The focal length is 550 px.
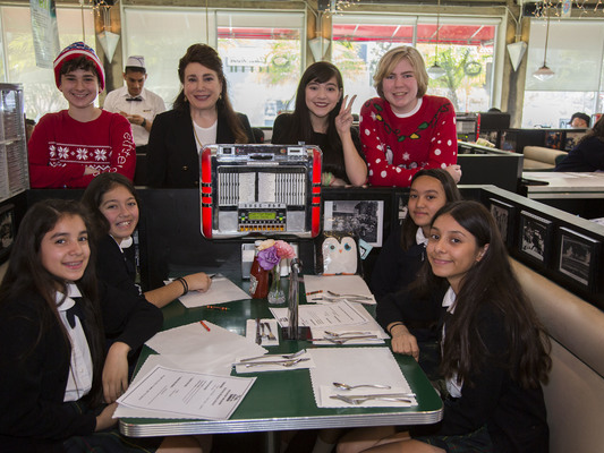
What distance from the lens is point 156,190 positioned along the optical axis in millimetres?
2555

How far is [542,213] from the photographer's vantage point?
2.10 m

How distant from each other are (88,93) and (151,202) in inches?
23.0

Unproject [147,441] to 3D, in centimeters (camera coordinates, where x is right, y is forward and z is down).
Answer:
(-48, 171, 66)

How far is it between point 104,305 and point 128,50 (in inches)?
361

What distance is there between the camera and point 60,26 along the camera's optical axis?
9560 mm

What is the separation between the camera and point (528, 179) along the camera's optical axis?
4440 millimetres

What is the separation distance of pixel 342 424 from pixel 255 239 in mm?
1159

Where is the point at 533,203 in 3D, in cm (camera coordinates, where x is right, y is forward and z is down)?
(95, 227, -10)

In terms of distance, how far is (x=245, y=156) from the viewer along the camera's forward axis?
2.28 metres

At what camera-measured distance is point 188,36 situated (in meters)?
10.2

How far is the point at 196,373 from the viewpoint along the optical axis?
1611 mm

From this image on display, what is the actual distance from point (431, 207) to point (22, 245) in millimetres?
1506

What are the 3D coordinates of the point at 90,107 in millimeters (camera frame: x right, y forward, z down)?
(-1012, 2644, -571)

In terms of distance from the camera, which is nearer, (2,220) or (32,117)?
(2,220)

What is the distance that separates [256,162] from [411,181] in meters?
0.68

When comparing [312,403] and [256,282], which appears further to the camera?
[256,282]

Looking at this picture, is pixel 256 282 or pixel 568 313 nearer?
pixel 568 313

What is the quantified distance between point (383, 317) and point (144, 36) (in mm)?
9458

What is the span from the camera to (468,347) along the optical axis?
62.8 inches

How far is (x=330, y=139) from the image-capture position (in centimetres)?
274

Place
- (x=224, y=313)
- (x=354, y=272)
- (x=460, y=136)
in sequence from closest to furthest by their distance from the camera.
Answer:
(x=224, y=313) → (x=354, y=272) → (x=460, y=136)

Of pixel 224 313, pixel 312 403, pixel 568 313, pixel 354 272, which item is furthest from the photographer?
pixel 354 272
